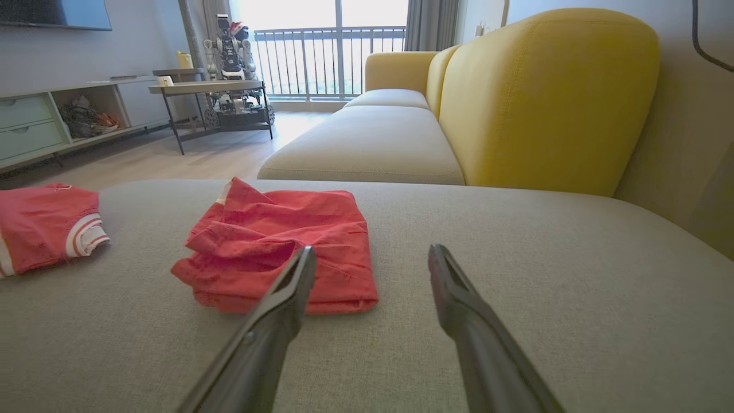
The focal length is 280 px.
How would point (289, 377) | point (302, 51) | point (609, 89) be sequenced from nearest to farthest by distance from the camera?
point (289, 377) < point (609, 89) < point (302, 51)

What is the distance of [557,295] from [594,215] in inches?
8.49

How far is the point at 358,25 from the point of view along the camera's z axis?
319.0 cm

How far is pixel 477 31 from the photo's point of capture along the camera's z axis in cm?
190.1

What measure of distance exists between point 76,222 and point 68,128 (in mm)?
2134

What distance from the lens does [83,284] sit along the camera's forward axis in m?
0.275

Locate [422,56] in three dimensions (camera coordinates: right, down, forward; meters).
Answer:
(0.463, -1.238, 2.341)

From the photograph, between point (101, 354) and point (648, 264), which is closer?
point (101, 354)

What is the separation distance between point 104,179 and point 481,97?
6.540 feet

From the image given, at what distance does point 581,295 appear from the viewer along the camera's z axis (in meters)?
0.258

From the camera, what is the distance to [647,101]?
0.478 m

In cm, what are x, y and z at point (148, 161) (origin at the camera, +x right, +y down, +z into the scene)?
(-144.8, -29.4, 185.1)

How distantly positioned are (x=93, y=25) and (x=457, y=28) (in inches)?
116.14

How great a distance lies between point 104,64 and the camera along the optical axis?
2.078 m

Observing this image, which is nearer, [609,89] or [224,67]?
[609,89]

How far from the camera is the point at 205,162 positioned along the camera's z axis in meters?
1.829

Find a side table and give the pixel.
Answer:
[183,89]

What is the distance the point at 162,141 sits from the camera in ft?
7.568
